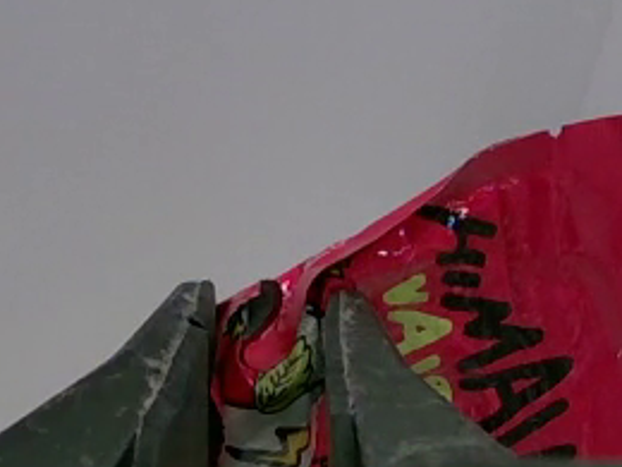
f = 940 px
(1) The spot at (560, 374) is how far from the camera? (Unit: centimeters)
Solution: About 16.3cm.
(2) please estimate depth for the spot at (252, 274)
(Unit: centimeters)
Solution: About 57.3cm.
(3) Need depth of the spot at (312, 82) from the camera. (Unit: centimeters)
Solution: About 51.8cm.
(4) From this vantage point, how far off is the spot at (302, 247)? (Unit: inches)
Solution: About 23.6in.
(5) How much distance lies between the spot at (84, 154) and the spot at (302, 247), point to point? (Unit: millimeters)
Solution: About 203mm.
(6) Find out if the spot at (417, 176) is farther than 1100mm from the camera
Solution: No.
